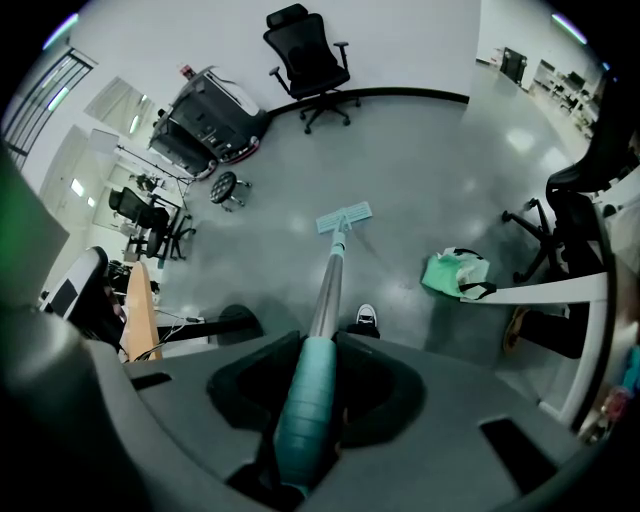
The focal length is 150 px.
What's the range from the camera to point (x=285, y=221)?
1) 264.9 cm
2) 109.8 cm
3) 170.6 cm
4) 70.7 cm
2) 109.8 cm
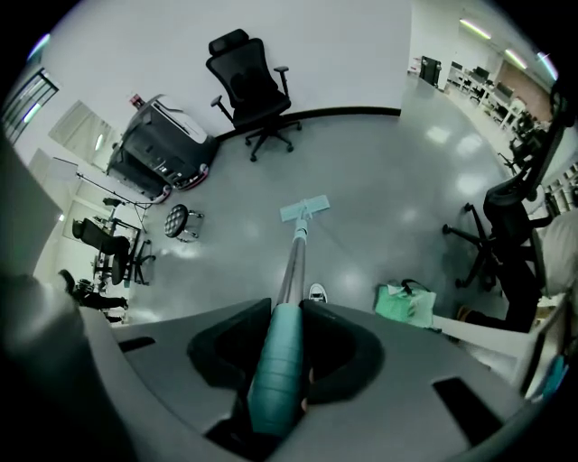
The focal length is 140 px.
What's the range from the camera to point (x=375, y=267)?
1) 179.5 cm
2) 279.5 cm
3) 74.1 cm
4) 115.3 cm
3) 74.1 cm
